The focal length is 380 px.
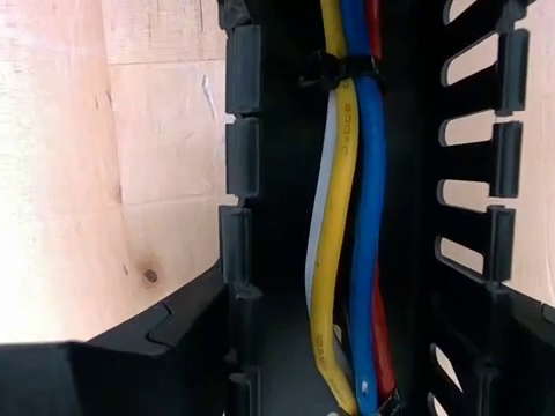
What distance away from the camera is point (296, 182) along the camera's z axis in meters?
0.096

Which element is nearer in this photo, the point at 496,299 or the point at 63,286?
the point at 496,299

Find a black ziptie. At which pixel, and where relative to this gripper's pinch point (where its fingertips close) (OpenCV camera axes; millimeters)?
(340, 75), offset (-5, -51, -22)

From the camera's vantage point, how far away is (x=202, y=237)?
108 mm

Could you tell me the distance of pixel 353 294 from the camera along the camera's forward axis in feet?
0.298

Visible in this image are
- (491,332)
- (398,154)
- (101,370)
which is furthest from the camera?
(398,154)

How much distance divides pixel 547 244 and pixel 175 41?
123 millimetres

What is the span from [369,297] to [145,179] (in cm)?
6.8

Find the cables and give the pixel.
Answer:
(368,231)

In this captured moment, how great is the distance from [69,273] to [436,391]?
0.107 metres

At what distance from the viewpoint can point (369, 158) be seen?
0.088 m

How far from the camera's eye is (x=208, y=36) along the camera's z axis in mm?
102

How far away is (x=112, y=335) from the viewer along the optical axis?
65mm

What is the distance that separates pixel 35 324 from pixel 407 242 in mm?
107

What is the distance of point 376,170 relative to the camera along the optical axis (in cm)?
8.7

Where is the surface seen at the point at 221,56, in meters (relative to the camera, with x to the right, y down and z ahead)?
(-0.015, -0.041, 0.103)

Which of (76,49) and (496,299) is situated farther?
(76,49)

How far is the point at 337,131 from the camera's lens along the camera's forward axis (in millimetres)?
88

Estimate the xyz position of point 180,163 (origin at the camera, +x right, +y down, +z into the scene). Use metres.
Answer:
(-0.026, -0.012, 0.106)
